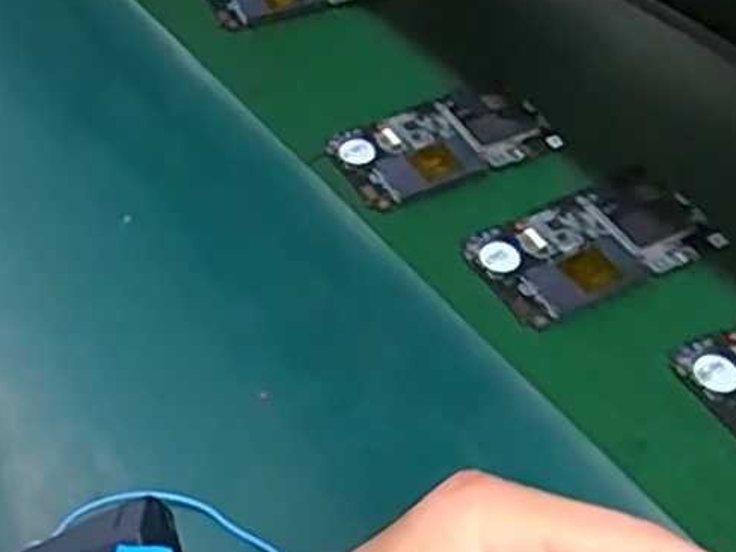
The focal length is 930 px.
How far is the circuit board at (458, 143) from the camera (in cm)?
52.7
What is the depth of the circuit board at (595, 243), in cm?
47.4
